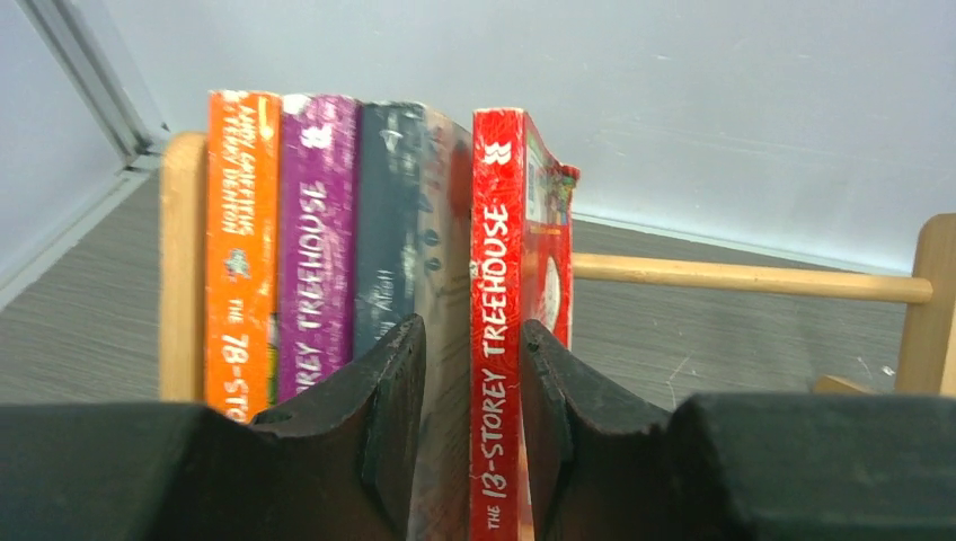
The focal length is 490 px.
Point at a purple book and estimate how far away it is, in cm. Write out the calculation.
Location: (320, 117)
Endpoints: (278, 247), (354, 249)
Size in the image = √((354 − 278)² + (249 − 247)²) = 76 px
Real size ≈ 2.4 cm
Distance from the camera = focal length × real size ÷ size in the image = 490 × 2.4 ÷ 76 = 15.5 cm
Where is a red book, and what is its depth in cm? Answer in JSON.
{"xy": [522, 188], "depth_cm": 13.7}
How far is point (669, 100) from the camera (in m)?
0.399
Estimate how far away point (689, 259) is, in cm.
44.9
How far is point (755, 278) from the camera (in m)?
0.269
